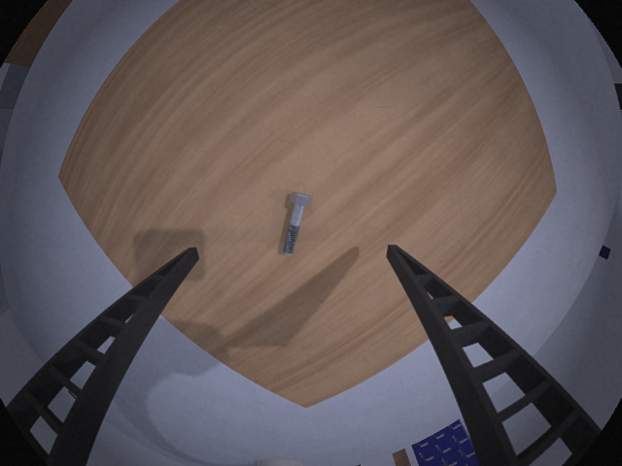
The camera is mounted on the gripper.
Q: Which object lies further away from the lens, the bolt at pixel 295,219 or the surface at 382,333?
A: the surface at 382,333
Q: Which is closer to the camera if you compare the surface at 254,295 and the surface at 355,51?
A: the surface at 355,51
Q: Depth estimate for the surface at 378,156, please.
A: around 11 cm
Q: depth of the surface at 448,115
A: around 10 cm
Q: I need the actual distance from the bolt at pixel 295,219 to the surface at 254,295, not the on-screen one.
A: around 6 cm
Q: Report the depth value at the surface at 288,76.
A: around 9 cm
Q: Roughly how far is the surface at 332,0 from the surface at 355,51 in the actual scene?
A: around 4 cm
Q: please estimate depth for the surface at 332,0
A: around 7 cm
